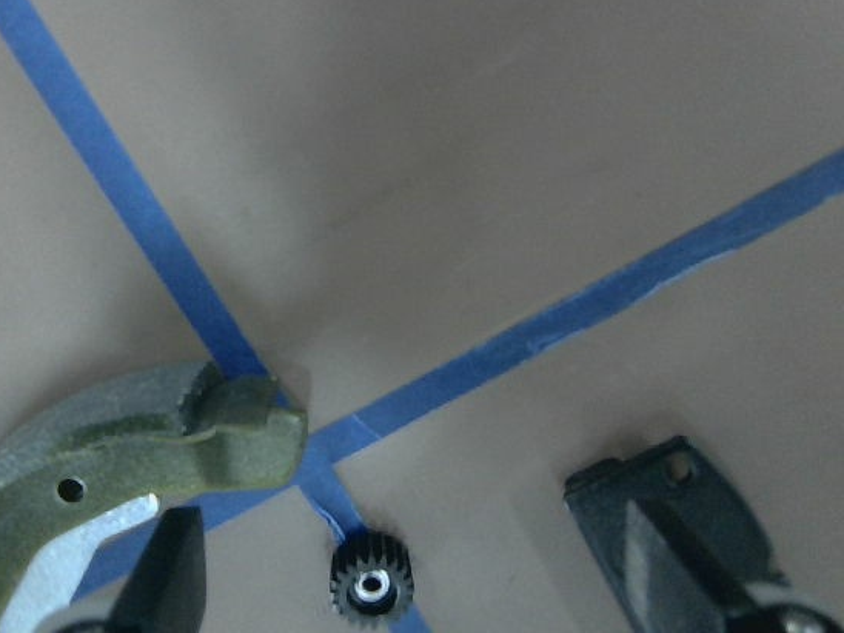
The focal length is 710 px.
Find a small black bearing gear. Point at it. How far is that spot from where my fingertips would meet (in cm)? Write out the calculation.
Where the fingertips would meet: pixel (410, 521), depth ≈ 16.0 cm
Small black bearing gear: pixel (370, 564), depth ≈ 18.2 cm
Ahead = object depth - fingertip depth = 18.2 - 16.0 = 2.2 cm
Right of the fingertips ≈ -0.9 cm
Down from the fingertips ≈ 1.9 cm
Total distance = sqrt(ahead^2 + right^2 + down^2) = sqrt(2.2^2 + (-0.9)^2 + 1.9^2) = 3.0 cm
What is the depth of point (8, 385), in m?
0.18
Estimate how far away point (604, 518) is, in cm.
17.8
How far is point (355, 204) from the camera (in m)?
0.17
